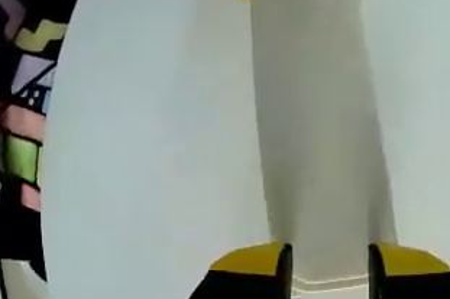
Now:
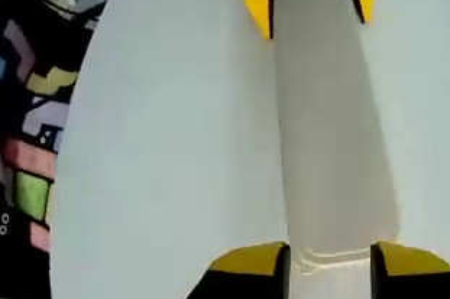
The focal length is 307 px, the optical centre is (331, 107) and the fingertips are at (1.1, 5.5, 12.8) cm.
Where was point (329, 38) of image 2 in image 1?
out of view
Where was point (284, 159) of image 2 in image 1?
[261, 138]
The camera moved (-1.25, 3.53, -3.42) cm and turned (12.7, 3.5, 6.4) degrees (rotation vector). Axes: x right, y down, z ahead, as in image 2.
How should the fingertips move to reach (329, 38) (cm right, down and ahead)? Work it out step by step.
Same point in image 1: out of view, so can't triangulate
Depth ~ 20.4 cm
Right of the camera = (x - centre x) * depth / focal length = (329 - 331) * 20.4 / 307 = -0.1 cm
Down from the camera = (y - centre y) * depth / focal length = (38 - 107) * 20.4 / 307 = -4.6 cm
From the fingertips = (right, down, depth) - fingertips = (-0.1, -4.6, 20.4) - (1.1, 5.5, 12.8) = (-1.2, -10.1, 7.6) cm
Between the fingers? no
